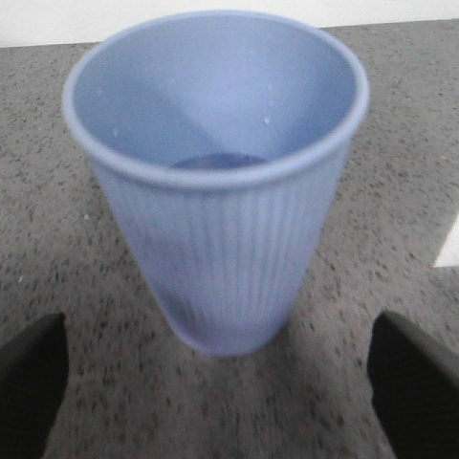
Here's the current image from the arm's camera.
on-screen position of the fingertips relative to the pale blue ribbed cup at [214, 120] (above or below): below
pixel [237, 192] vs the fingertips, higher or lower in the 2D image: higher
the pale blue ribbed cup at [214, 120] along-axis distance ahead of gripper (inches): 3
